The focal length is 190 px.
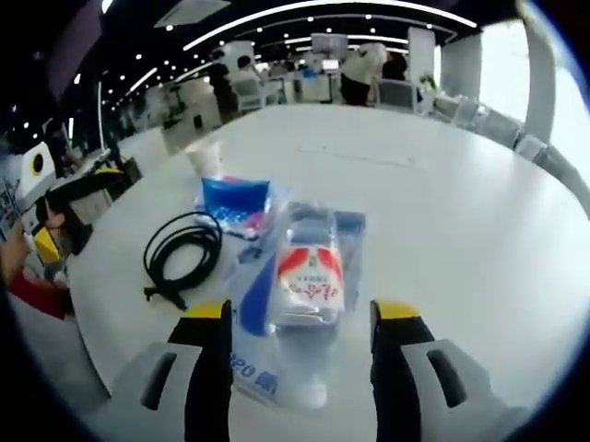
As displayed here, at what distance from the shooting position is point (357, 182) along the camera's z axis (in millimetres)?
310

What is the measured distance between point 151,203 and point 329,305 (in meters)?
0.413

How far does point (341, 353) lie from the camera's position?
131 mm

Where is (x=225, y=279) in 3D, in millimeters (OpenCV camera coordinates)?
(-80, 68, 196)

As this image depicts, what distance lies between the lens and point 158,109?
11.052 ft

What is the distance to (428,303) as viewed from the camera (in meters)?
0.149

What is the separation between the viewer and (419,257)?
191 millimetres

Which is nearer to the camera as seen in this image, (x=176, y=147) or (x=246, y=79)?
(x=246, y=79)

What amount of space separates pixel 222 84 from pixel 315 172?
327.8cm

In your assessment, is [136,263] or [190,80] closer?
[136,263]

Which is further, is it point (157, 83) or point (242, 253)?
point (157, 83)

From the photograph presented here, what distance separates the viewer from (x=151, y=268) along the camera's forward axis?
191 millimetres

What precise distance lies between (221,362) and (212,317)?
0.026 meters

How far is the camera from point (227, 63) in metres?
2.215

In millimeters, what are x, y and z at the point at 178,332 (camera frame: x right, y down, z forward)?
(-56, 54, 67)

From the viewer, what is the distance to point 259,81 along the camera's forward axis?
2.177 meters

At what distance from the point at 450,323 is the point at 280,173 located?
34.4 centimetres

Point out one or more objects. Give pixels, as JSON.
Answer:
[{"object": "plastic water bottle", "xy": [309, 281]}, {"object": "clear blue-printed bag", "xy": [263, 308]}, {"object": "cable", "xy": [182, 253]}]
